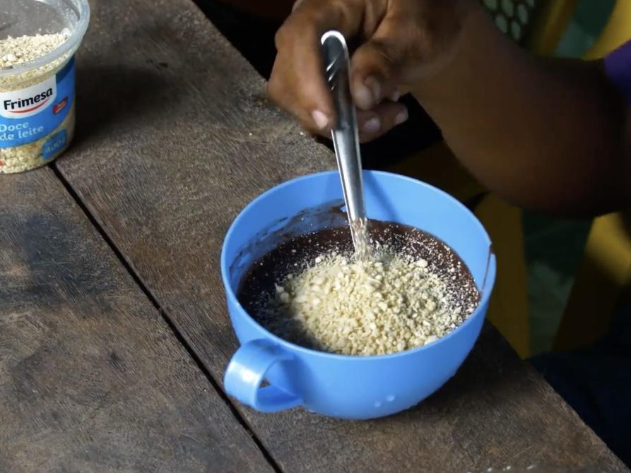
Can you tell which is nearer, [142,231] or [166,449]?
[166,449]

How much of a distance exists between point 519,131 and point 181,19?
37 cm

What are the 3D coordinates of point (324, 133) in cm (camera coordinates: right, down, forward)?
(1, -8, 70)

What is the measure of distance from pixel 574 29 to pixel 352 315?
156 centimetres

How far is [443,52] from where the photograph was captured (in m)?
0.77

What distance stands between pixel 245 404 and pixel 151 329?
112 millimetres

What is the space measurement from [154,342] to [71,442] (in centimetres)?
9

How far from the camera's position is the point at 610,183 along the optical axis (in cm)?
90

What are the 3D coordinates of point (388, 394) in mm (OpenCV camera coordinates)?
(45, 99, 537)

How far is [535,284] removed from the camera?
1698mm

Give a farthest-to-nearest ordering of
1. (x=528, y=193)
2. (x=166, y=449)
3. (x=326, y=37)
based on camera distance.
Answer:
(x=528, y=193), (x=326, y=37), (x=166, y=449)

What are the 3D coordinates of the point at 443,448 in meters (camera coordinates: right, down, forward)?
(0.09, 0.14, 0.57)

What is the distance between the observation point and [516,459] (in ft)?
1.86

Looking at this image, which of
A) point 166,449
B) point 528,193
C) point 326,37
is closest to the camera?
point 166,449

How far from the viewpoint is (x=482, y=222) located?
3.78 feet

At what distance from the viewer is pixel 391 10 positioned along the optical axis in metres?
0.71

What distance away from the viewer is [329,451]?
0.57 m

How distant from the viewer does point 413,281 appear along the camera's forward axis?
0.62 metres

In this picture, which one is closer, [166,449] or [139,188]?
[166,449]

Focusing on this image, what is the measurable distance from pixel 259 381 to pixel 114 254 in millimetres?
249

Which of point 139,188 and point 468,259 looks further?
point 139,188

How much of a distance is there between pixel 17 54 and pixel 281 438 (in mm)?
412

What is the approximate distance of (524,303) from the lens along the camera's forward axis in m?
1.22
